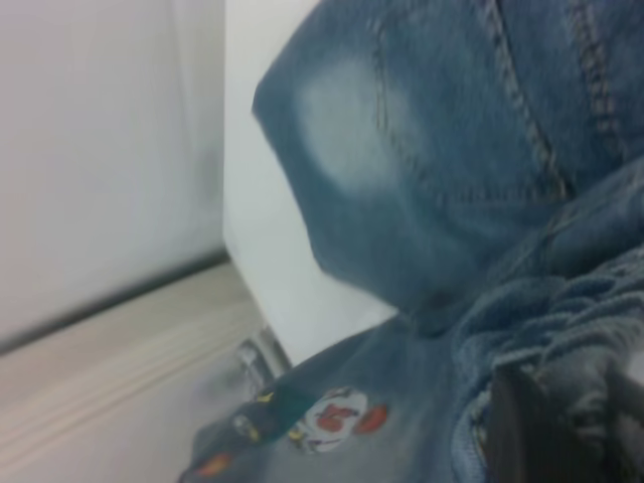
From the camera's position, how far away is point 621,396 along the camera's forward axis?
0.115 m

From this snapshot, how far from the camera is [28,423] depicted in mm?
960

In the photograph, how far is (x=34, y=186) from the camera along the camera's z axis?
699 mm

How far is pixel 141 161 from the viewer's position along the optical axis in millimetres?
763

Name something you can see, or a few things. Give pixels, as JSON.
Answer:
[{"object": "leg", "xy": [322, 418]}]

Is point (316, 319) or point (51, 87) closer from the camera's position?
point (51, 87)

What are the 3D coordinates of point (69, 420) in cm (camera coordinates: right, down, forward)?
(-40.3, 28.2, 100.8)

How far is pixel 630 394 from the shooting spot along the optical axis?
0.112 m

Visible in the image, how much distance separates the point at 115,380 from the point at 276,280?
0.361 m

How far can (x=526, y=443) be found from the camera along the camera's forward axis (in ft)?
0.316

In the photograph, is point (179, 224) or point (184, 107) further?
point (179, 224)

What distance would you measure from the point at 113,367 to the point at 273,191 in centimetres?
50.2

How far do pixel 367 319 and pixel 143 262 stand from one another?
1.707 feet

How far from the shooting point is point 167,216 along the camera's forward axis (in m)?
0.922

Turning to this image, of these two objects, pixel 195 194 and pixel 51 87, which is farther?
pixel 195 194

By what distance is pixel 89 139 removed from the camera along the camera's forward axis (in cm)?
67.8

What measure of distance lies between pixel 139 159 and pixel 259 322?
0.491 meters

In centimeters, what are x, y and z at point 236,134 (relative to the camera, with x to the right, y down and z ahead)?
(-9.5, -13.4, 72.5)
